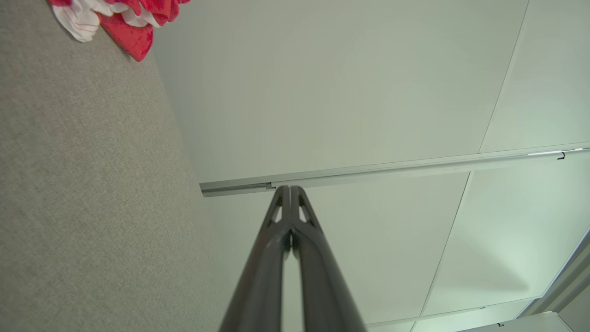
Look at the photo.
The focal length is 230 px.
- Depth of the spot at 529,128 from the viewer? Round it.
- around 80 centimetres
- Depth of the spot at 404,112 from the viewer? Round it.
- around 72 centimetres
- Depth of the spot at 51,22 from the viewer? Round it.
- around 16 centimetres
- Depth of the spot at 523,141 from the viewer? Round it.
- around 82 centimetres
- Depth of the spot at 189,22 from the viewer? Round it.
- around 54 centimetres
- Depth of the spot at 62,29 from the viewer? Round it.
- around 17 centimetres
